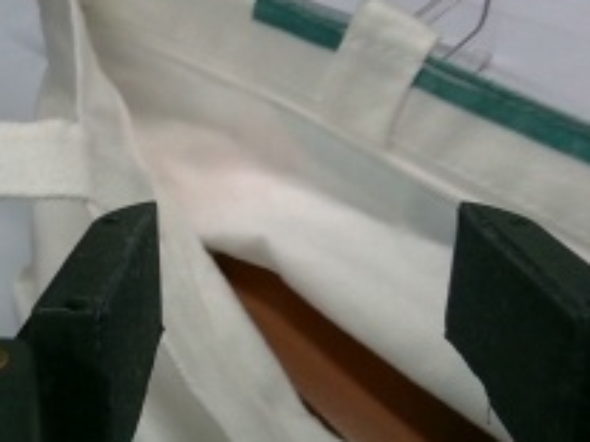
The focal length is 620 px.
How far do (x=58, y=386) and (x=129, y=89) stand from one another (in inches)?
6.94

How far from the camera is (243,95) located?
204mm

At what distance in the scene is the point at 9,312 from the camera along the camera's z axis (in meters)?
0.252

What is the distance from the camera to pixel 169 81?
0.716ft

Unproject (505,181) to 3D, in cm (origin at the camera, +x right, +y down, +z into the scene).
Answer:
(5.5, -1.1, 16.7)

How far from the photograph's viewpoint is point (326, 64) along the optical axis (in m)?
0.183

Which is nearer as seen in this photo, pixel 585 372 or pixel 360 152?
pixel 585 372

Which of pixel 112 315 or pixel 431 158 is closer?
pixel 112 315

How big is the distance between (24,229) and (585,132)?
0.239 m

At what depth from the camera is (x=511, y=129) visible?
0.537 feet

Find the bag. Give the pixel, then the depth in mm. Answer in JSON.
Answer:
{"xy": [249, 166], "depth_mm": 210}

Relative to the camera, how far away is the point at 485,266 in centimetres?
9.3

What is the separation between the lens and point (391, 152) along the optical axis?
181mm

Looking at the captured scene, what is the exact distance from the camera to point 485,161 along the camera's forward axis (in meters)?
0.168

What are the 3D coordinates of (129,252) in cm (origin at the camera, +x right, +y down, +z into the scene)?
(-2.3, 0.4, 8.4)

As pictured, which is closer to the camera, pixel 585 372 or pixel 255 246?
pixel 585 372

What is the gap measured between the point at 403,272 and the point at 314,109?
56mm

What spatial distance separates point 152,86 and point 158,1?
3.1cm
